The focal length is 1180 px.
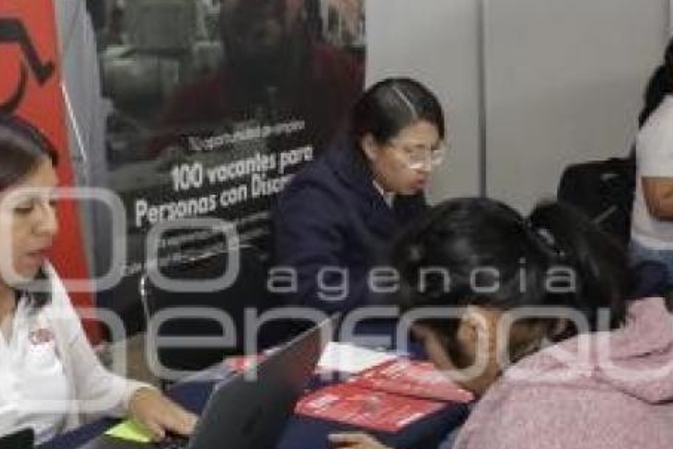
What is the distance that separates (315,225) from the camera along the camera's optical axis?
274 centimetres

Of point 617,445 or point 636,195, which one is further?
point 636,195

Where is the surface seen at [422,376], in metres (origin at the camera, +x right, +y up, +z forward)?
(0.16, -0.28, 2.13)

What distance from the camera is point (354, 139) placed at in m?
2.81

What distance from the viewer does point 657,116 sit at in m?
3.74

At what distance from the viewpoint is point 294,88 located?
4601 millimetres

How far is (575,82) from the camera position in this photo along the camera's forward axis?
553cm

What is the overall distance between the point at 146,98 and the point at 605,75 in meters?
2.53

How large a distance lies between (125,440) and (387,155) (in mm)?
1185

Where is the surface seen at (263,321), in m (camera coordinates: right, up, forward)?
(-0.17, -0.22, 2.71)

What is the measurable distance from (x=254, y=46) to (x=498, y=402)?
10.7ft

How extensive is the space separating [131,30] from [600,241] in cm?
261

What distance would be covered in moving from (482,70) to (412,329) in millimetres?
4244

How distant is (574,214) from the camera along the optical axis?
1.35 metres

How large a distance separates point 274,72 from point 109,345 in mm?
1449

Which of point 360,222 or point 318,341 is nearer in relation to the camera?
point 318,341

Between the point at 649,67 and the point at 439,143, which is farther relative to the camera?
the point at 649,67

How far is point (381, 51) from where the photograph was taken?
5438mm

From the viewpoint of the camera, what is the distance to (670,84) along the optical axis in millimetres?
3938

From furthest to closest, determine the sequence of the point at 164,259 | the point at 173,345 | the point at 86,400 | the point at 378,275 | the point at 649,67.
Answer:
the point at 649,67
the point at 164,259
the point at 173,345
the point at 86,400
the point at 378,275

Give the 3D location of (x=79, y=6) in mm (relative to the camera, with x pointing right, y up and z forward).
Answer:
(-762, 644, 3514)

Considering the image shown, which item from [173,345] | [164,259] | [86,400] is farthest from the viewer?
[164,259]

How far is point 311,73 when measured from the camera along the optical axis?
4701mm
